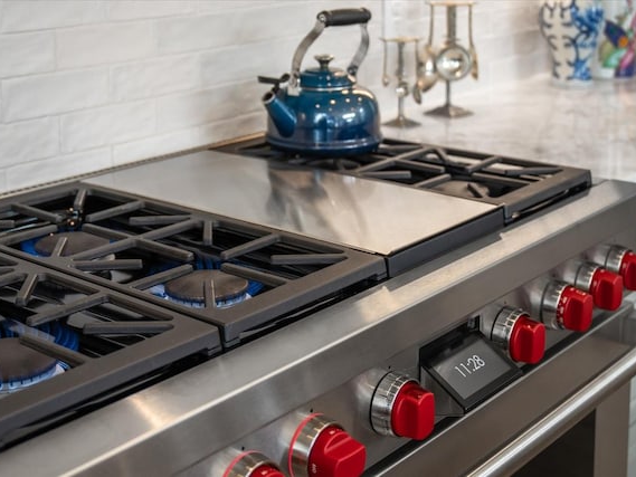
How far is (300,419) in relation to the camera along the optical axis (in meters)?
1.03

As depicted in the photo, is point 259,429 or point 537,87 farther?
point 537,87

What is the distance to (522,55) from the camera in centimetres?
284

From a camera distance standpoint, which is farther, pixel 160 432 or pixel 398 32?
pixel 398 32

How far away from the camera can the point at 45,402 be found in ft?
2.79

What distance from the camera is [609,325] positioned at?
159 centimetres

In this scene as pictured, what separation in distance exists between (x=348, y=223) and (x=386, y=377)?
31cm

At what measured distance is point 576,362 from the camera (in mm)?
1506

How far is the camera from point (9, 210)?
1476 millimetres

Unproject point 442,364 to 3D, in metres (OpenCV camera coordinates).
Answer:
(0.15, 0.15, 1.22)

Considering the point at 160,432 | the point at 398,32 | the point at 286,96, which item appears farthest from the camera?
the point at 398,32

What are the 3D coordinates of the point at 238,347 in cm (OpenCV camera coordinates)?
(-8, 11, 103)

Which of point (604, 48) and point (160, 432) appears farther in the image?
point (604, 48)

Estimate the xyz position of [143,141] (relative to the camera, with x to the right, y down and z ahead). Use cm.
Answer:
(-32, -18, 184)

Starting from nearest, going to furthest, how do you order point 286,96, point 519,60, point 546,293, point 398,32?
point 546,293
point 286,96
point 398,32
point 519,60

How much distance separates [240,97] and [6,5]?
56cm

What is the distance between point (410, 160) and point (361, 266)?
1.93 ft

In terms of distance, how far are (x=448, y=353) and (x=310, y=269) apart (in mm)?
197

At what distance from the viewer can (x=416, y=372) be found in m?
1.21

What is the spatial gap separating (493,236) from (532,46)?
161 centimetres

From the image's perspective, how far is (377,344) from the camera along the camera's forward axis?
3.62 ft

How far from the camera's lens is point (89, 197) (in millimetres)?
1564

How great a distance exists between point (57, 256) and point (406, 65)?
134 cm
